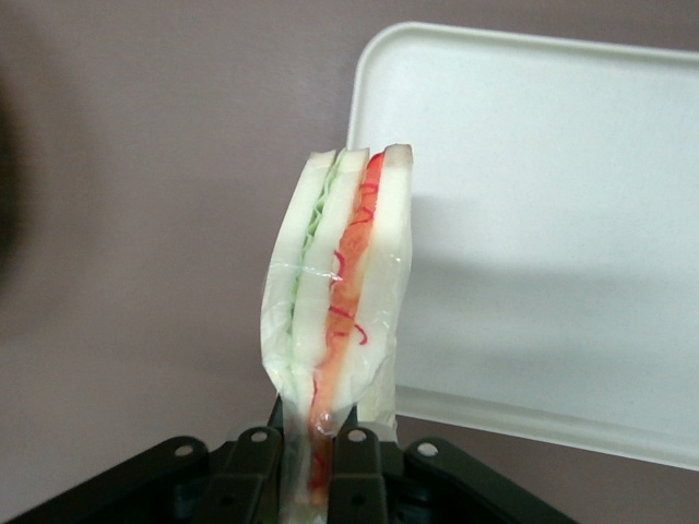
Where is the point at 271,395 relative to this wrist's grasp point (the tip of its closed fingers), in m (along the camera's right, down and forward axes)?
(-0.053, 0.051, 0.177)

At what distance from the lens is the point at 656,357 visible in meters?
0.298

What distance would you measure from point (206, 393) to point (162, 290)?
0.301 feet

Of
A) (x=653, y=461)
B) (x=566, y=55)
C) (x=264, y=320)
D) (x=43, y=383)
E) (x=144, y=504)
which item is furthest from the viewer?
(x=43, y=383)

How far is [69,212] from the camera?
329 mm

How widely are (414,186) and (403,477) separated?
216mm

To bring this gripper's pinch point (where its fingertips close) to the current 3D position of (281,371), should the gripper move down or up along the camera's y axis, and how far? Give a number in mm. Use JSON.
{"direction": "up", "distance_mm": 19}

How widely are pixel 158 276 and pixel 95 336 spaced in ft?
0.267

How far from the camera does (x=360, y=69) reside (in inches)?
10.63

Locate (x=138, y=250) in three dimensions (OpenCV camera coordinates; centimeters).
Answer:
(-16.7, -1.3, 32.9)

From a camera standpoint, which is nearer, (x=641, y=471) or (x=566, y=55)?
(x=566, y=55)

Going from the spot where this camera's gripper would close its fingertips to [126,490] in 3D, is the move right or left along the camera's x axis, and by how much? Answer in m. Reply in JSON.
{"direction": "left", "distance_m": 0.038}

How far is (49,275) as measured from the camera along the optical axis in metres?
0.343

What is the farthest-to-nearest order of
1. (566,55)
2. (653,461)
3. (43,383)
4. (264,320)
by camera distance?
1. (43,383)
2. (653,461)
3. (566,55)
4. (264,320)

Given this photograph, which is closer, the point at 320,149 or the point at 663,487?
the point at 320,149

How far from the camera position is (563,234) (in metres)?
0.288

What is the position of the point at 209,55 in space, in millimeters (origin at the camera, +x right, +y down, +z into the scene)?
(-100, -148, 293)

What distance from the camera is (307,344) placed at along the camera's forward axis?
139 mm

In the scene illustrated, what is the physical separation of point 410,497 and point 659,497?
1.068 ft

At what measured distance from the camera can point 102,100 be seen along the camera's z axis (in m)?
0.308

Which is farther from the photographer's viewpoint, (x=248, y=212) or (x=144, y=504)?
(x=248, y=212)

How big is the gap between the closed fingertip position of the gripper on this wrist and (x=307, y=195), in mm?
83

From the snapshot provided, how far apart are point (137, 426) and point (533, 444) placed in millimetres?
327

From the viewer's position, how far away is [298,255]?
0.517 ft

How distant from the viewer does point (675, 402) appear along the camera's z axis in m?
0.303

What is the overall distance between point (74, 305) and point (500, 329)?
1.109ft

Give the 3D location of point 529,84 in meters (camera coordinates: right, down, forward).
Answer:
(0.114, -0.118, 0.271)
